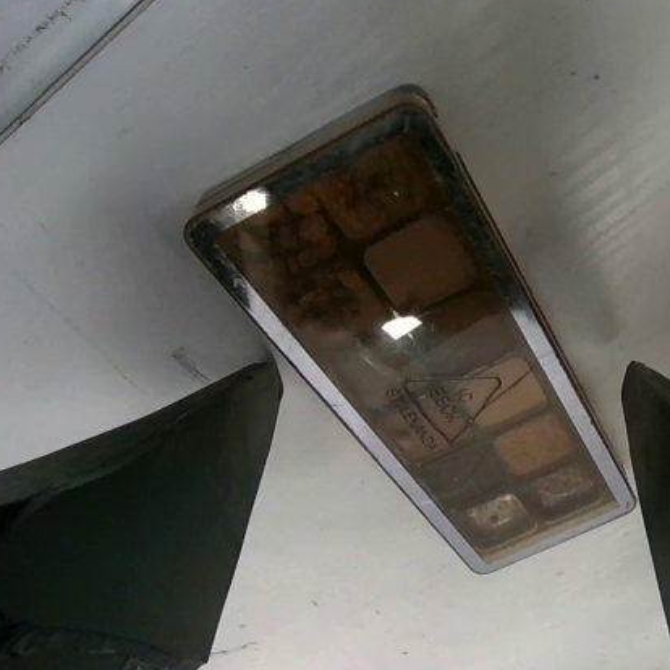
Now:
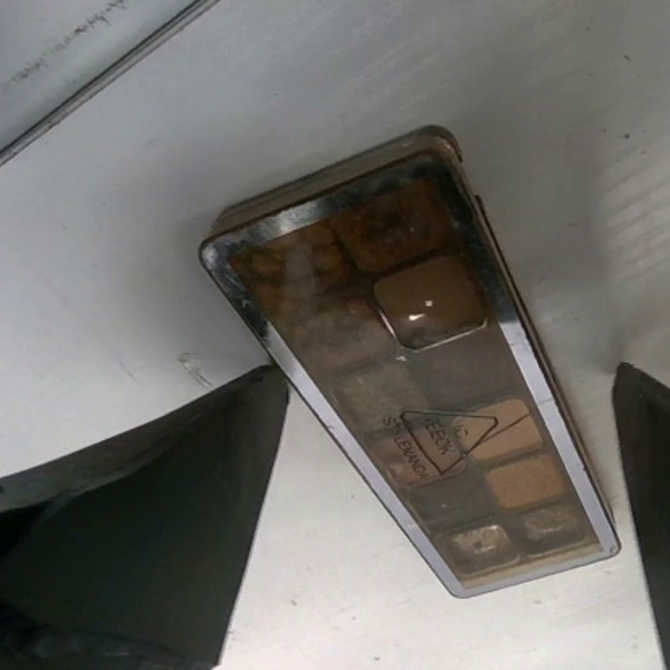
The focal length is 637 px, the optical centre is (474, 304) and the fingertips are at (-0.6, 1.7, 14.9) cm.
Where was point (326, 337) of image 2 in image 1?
[320, 312]
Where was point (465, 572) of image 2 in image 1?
[484, 546]
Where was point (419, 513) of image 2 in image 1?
[432, 489]
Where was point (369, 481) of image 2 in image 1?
[379, 459]
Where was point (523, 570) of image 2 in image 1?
[541, 537]
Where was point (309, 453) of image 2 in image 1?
[315, 441]
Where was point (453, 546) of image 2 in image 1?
[470, 521]
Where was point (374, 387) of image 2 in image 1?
[374, 360]
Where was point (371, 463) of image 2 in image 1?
[379, 440]
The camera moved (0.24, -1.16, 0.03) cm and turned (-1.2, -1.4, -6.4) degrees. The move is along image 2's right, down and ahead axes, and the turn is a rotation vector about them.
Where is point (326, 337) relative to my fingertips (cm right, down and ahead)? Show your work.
In image 1: (320, 312)
Lens distortion: small
With the camera's turn undone = (320, 312) rotated by (1.2, 1.4, 6.4) degrees = (337, 282)
Parallax in y = 282 - 337 = -55 px
Pixels from centre = 282 - 304 = -22 px
Depth = (focal length * move down - pixels from centre * move ahead) / parallax = (637 * (-1.16) - (-22) * 0.03) / (-55) = (-738.92 - (-0.66)) / (-55) = -738.26 / (-55) = 13.4 cm
Right of the camera = (x - centre x) * depth / focal length = (326 - 474) * 13.4 / 637 = -3.1 cm
Down from the camera = (y - centre y) * depth / focal length = (337 - 304) * 13.4 / 637 = 0.7 cm
From the fingertips = (right, down, depth) - fingertips = (-3.1, 0.7, 13.4) - (-0.6, 1.7, 14.9) = (-2.5, -1.0, -1.5) cm
Between the fingers? maybe
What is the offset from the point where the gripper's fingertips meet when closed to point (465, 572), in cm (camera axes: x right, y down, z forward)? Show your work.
In image 1: (484, 546)
Lens distortion: small
With the camera's turn undone = (484, 546) rotated by (1.2, 1.4, 6.4) degrees = (473, 531)
Parallax in y = 531 - 572 = -41 px
Pixels from centre = 531 - 304 = 227 px
Depth = (focal length * move down - pixels from centre * move ahead) / parallax = (637 * (-1.16) - 227 * 0.03) / (-41) = (-738.92 - 6.81) / (-41) = -745.73 / (-41) = 18.2 cm
Right of the camera = (x - centre x) * depth / focal length = (465 - 474) * 18.2 / 637 = -0.3 cm
Down from the camera = (y - centre y) * depth / focal length = (572 - 304) * 18.2 / 637 = 7.7 cm
From the fingertips = (right, down, depth) - fingertips = (-0.3, 7.7, 18.2) - (-0.6, 1.7, 14.9) = (0.3, 6.0, 3.3) cm
Between the fingers? no
